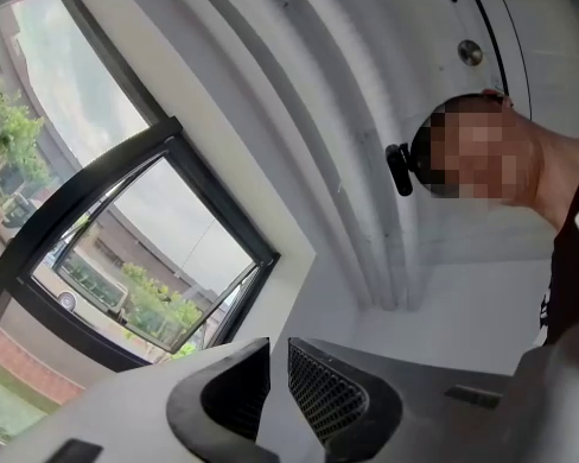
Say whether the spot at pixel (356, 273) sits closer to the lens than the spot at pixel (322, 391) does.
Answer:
nope
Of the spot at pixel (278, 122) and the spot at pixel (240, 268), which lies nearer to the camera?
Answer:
the spot at pixel (278, 122)
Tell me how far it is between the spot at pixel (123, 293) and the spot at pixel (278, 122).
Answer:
approximately 109.3 centimeters
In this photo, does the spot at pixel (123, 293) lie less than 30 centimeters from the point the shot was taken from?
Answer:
nope
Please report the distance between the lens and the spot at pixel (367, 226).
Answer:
approximately 95.7 centimeters
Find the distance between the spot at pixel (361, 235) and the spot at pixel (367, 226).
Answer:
approximately 11.1 centimeters
